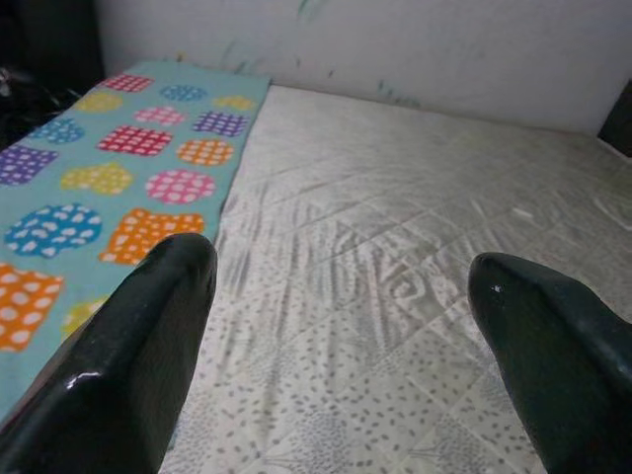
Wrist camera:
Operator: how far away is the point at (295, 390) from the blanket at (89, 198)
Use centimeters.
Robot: 49.9
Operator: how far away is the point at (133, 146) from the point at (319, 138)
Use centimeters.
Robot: 44.8
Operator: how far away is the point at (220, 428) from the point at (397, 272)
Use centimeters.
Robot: 36.4
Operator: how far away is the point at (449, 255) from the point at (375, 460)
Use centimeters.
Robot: 40.6
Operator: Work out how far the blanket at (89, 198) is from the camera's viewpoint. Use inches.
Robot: 27.1
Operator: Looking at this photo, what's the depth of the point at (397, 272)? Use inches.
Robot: 25.9
